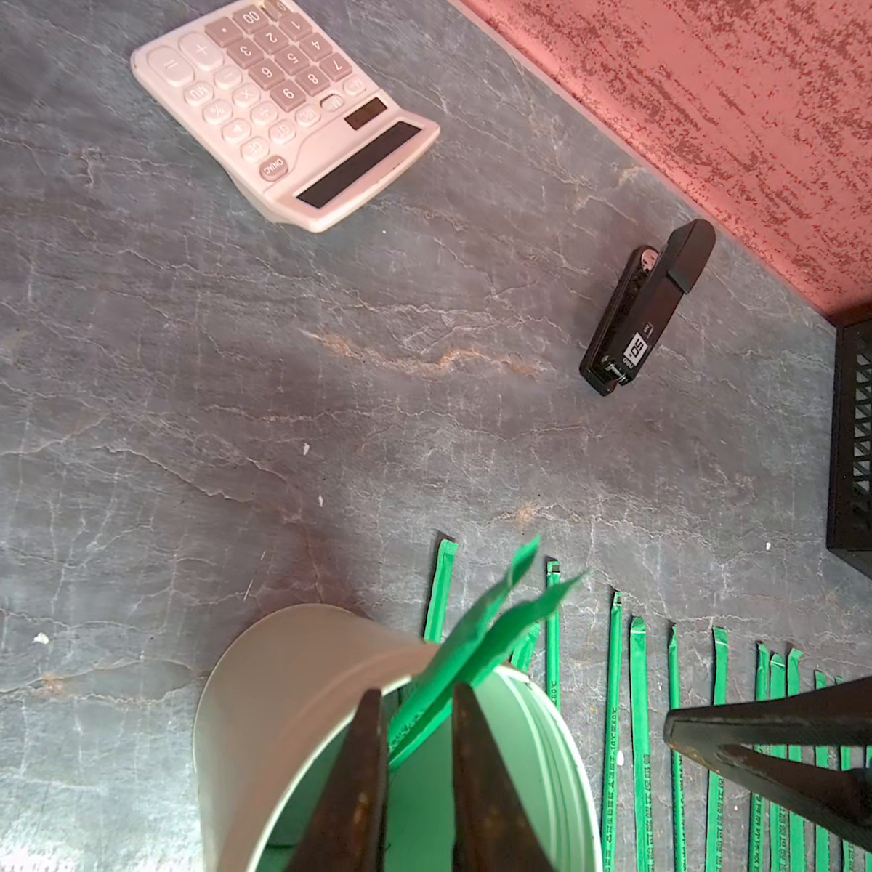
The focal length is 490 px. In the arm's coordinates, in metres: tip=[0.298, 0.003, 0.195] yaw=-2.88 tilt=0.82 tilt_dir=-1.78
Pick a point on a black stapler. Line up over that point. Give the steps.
Black stapler: at (663, 274)
Going straight down, the gripper lands at: (270, 619)
Error right in the image ≈ 0.274 m
Error up in the image ≈ 0.226 m
Image right, in the arm's axes = (cos(yaw), sin(yaw)) = (cos(-2.88), sin(-2.88)) = (-0.966, -0.259)
Image up, in the arm's axes = (-sin(yaw), cos(yaw)) = (0.259, -0.966)
Move = error right · image right + error up · image up = 0.274 · (-0.966, -0.259) + 0.226 · (0.259, -0.966) = (-0.206, -0.289) m
Target = tip + move = (0.298, 0.003) + (-0.206, -0.289) = (0.092, -0.286) m
Distance to move = √((-0.206)² + (-0.289)²) = 0.355 m
Lined up already (within 0.02 m)? 0.355 ≥ 0.02, so no
